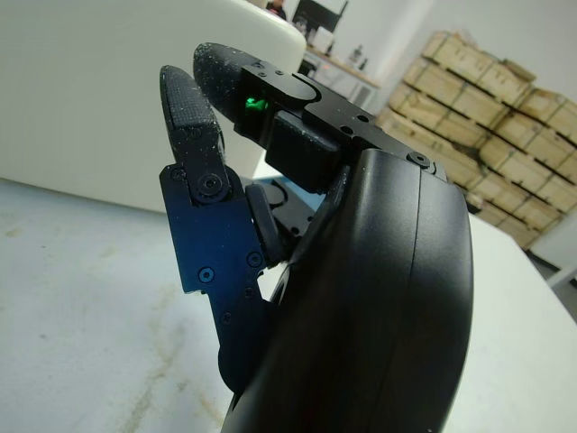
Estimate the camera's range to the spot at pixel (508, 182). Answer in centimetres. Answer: Somewhere near 267.0 centimetres.
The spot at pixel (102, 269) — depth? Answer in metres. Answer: Roughly 0.174 metres.
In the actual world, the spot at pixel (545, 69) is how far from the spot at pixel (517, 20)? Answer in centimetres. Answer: About 55.6 centimetres.
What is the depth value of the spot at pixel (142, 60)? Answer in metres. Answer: Roughly 0.158 metres from the viewpoint.
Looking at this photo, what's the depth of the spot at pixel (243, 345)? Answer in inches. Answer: I'd say 2.8 inches.
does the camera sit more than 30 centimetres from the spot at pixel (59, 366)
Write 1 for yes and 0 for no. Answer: 0
